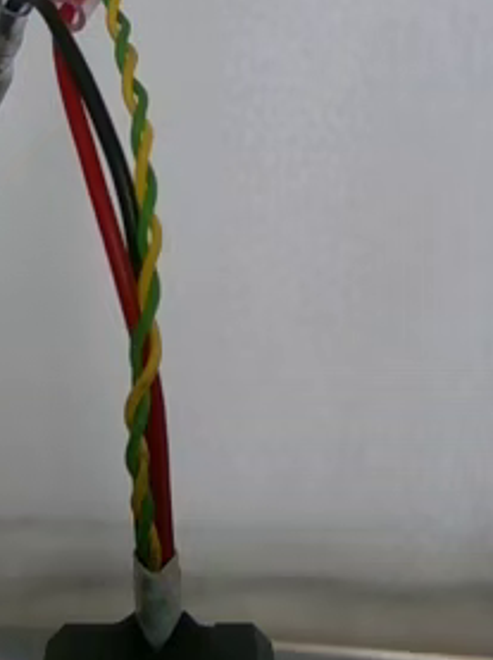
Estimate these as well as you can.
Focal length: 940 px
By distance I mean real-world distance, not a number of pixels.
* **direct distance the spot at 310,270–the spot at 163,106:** 0.049 m
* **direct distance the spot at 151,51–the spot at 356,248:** 0.063 m
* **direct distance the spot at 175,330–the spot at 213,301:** 0.011 m
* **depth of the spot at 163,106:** 0.203 m
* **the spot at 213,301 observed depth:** 0.216 m
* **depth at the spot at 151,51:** 0.199 m
